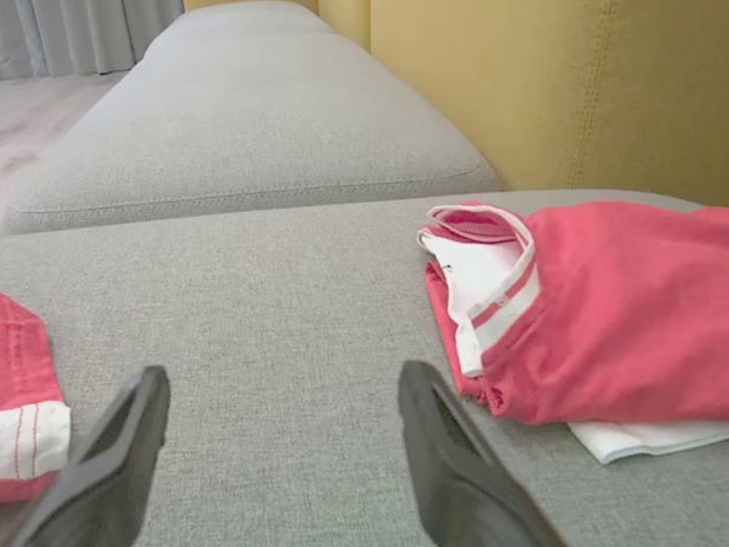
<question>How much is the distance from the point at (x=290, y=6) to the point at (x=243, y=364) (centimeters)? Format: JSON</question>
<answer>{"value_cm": 217.9}</answer>
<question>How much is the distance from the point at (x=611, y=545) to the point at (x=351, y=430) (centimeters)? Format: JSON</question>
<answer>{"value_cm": 9.1}</answer>
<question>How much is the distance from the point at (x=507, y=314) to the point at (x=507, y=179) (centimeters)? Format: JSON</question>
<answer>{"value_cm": 48.1}</answer>
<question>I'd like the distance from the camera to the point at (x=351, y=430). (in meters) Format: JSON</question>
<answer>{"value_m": 0.215}</answer>
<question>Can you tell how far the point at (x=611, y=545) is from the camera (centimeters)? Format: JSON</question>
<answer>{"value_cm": 18.3}</answer>
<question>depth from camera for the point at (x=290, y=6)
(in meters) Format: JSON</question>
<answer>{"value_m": 2.170}</answer>
